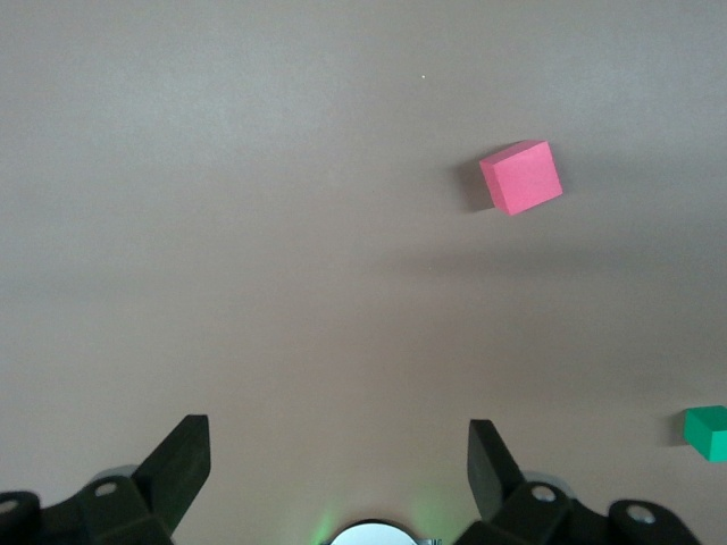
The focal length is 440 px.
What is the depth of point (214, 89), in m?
0.490
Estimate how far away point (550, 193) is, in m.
0.463
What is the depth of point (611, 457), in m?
0.640
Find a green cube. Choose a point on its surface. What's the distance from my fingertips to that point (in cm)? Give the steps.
Where the fingertips would meet: at (339, 443), depth ≈ 16.4 cm
Green cube: at (705, 422), depth ≈ 58.7 cm
Forward = object depth - fingertip depth = 58.7 - 16.4 = 42.3 cm
Right of the fingertips ≈ 46.6 cm
Down from the fingertips ≈ 13.4 cm
Distance = sqrt(forward^2 + right^2 + down^2) = sqrt(42.3^2 + 46.6^2 + 13.4^2) = 64.3 cm
